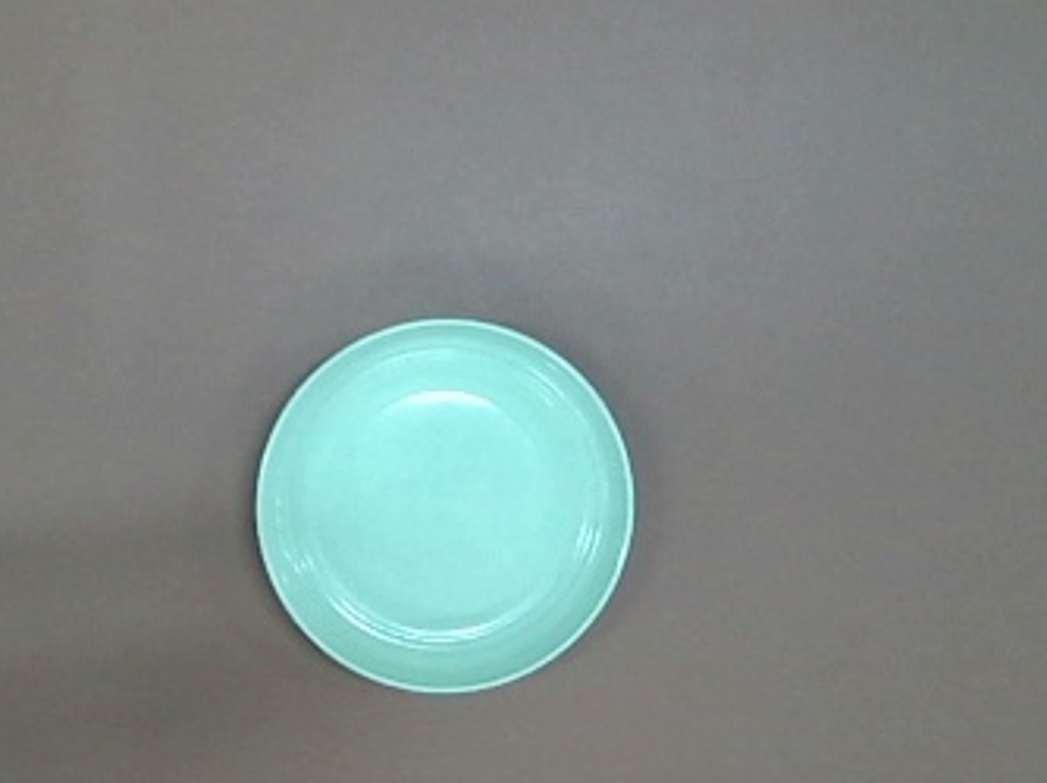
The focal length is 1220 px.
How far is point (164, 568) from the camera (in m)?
0.66
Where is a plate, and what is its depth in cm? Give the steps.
Position in the image: (443, 471)
Endpoints: (258, 505), (631, 505)
Span in pixels = 631 - 258 = 373 px
Real span ≈ 19.7 cm
Distance from the camera = focal length × real span / span in pixels = 1220 × 19.7 / 373 = 64.4 cm
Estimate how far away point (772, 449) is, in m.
0.66
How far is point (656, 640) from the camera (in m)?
0.67
